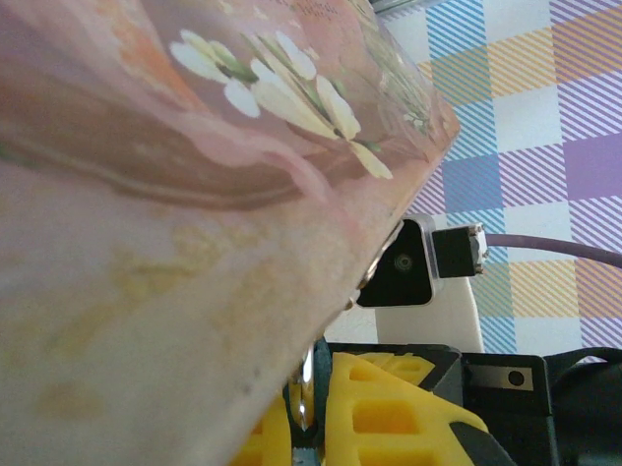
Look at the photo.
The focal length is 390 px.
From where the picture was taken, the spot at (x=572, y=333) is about 0.586 meters away.
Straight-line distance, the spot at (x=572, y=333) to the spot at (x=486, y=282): 0.139 meters.
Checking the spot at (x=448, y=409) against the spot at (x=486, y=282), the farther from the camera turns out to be the spot at (x=486, y=282).
